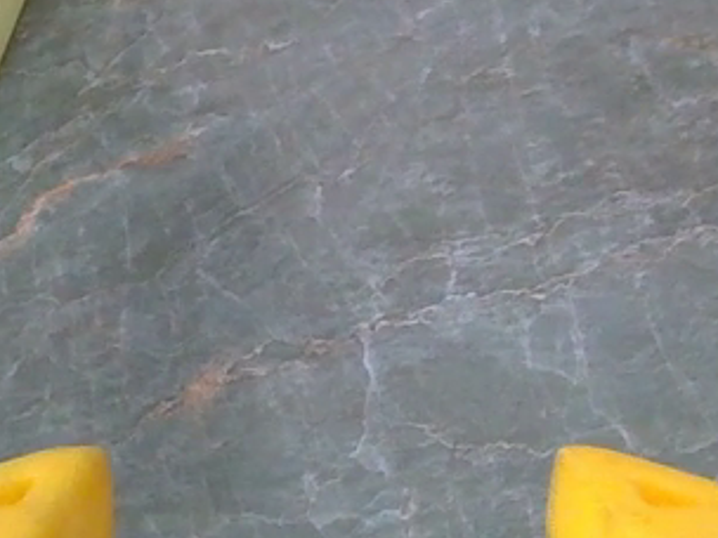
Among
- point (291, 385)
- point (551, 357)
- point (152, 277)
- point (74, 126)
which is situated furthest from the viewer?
point (74, 126)

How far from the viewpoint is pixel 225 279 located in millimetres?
346

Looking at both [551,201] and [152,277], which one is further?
[152,277]

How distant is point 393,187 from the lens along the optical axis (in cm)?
33.8

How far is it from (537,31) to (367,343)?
5.19 inches

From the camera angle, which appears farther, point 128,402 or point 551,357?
point 128,402

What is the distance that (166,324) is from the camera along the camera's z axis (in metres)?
0.35

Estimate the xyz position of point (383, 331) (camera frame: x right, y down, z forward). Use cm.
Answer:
(0.8, 2.1, 32.2)

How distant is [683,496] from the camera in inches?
3.24

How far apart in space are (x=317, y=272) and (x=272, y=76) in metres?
0.09

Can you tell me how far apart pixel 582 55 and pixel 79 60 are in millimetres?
219

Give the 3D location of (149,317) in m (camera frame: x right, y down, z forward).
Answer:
(-0.079, 0.018, 0.349)

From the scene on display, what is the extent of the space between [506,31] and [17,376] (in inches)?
9.01

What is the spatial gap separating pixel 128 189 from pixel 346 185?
0.304 ft

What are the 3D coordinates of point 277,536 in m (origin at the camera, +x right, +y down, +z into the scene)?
(-0.027, 0.085, 0.311)

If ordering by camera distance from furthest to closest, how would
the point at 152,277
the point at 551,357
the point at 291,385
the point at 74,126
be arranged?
the point at 74,126
the point at 152,277
the point at 291,385
the point at 551,357

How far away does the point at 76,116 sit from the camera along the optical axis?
0.39 meters

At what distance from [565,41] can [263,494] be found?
0.19 meters

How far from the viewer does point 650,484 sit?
85mm

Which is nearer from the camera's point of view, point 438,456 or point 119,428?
point 438,456

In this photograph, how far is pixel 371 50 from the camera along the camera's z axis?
358 mm

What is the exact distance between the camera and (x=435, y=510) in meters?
0.30

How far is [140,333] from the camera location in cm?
34.9
